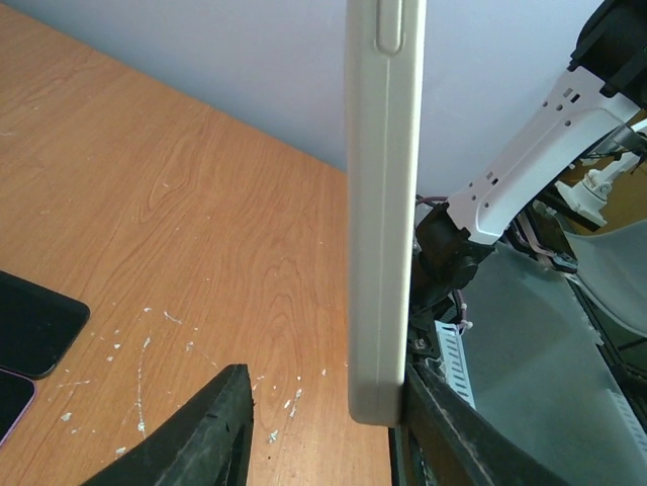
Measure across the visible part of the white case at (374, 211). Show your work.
Actual span ≈ 1.2 cm
Opposite edges: (350, 211), (413, 213)
Apparent span = √((413 - 350)² + (213 - 211)²) = 63 px
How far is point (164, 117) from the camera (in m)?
0.591
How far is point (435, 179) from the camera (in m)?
0.813
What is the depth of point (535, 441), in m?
0.504
